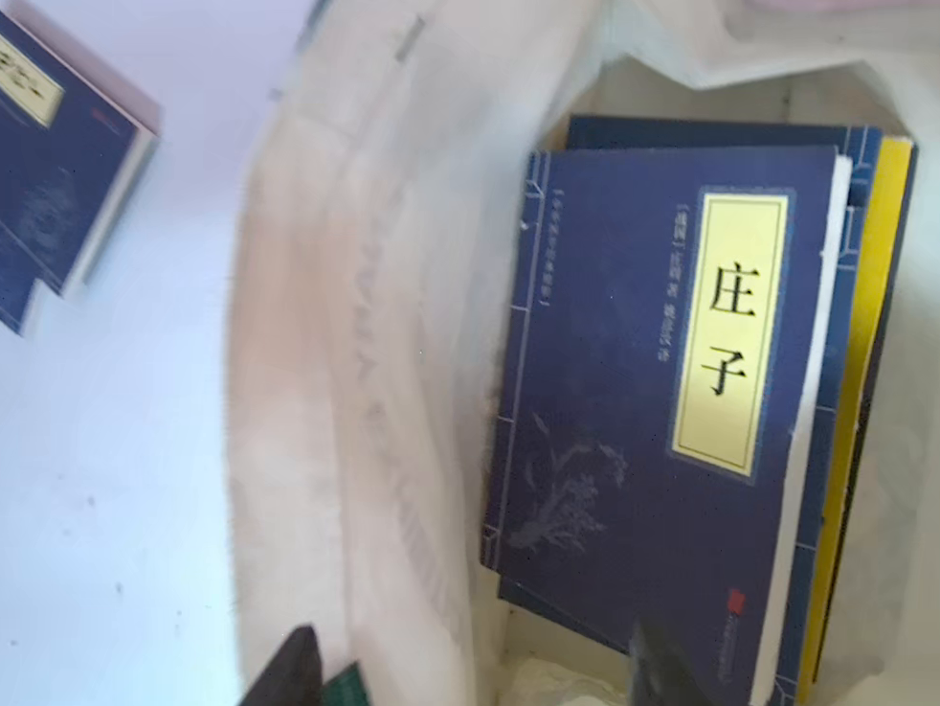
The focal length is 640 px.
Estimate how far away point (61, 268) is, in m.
0.453
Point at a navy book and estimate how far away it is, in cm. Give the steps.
Position in the image: (679, 249)
Edge pixels: (620, 646), (691, 150)
Span in the image = sqrt((691 - 620)^2 + (646 - 150)^2) = 501 px
True span: about 19.6 cm
Distance = focal length * true span / span in the image = 640 * 19.6 / 501 = 25.0 cm
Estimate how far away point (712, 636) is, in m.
0.258
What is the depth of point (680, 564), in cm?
26.2
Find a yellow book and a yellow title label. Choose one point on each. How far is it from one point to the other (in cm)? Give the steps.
Yellow book: pixel (884, 225), depth: about 23.3 cm
Yellow title label: pixel (743, 216), depth: about 24.0 cm
Gap in the image plane: about 4.8 cm
Depth gap = 24.0 - 23.3 = 0.7 cm
Straight-line distance = sqrt(gap in the image plane^2 + depth gap^2) = sqrt(4.8^2 + 0.7^2) = 4.9 cm
